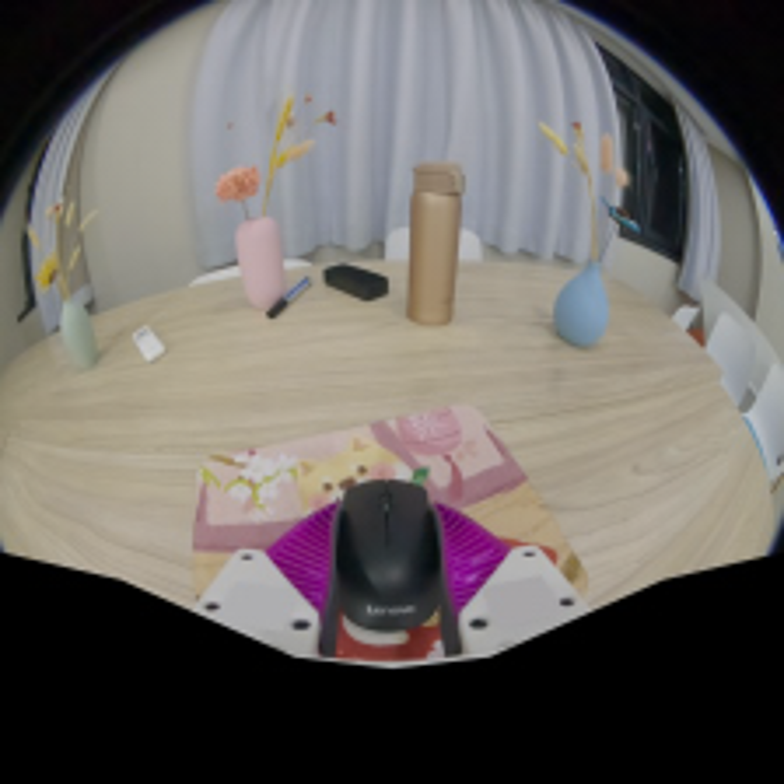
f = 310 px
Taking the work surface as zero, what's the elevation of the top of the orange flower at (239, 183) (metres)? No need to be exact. 0.23 m.
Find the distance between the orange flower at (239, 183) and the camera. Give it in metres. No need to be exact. 0.29 m.
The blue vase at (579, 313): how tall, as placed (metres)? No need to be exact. 0.11 m.
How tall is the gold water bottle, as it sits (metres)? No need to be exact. 0.20 m.
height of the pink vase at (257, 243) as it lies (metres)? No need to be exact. 0.14 m.
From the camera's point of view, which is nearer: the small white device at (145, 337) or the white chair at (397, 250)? The small white device.
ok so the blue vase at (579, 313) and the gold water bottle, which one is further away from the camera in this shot The blue vase.
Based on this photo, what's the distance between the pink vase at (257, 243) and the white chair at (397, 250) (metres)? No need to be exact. 0.62 m.
